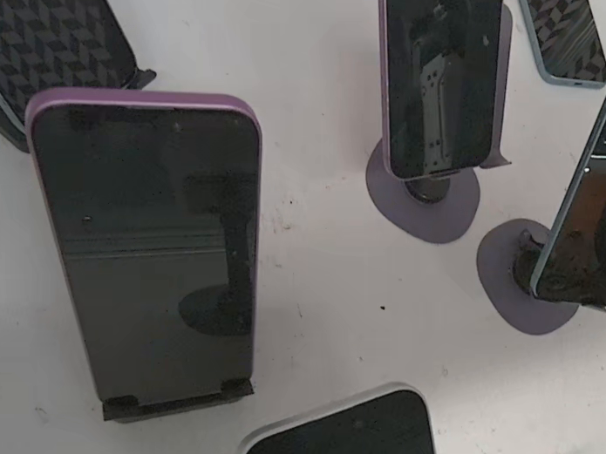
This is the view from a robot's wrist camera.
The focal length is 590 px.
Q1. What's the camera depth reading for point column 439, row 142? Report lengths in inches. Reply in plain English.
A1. Depth: 14.2 in.

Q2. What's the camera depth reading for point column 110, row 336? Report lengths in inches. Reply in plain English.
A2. Depth: 10.8 in.

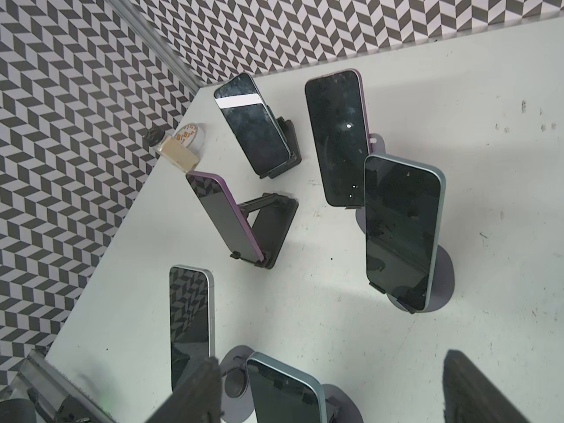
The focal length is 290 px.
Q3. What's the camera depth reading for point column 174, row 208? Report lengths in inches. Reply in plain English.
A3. Depth: 25.9 in.

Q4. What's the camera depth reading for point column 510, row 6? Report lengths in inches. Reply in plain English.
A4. Depth: 16.6 in.

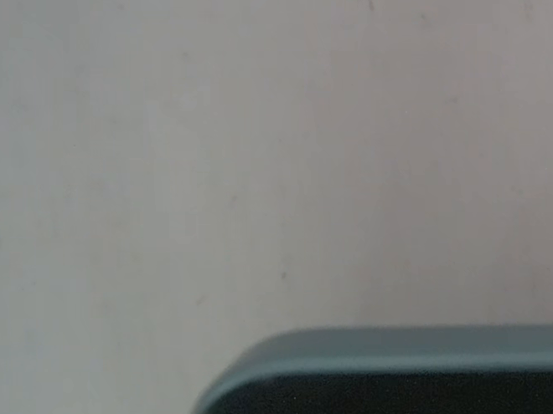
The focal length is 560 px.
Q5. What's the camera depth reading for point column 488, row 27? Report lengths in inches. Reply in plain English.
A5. Depth: 3.5 in.

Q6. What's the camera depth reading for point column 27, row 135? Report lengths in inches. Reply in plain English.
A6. Depth: 4.6 in.

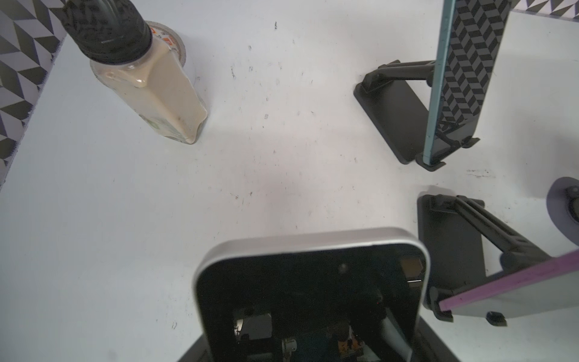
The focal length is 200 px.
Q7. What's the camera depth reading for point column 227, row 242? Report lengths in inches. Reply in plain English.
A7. Depth: 2.5 in.

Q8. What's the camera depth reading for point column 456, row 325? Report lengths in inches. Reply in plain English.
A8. Depth: 8.4 in.

